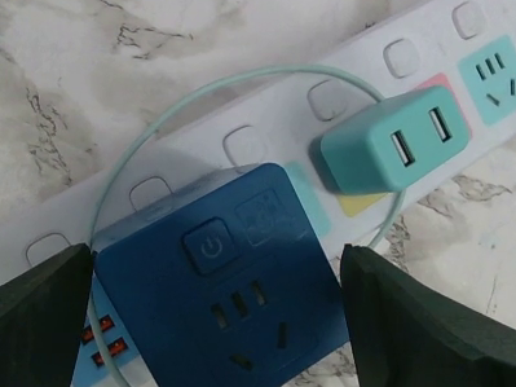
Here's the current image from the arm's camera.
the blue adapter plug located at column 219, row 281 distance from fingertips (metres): 0.014
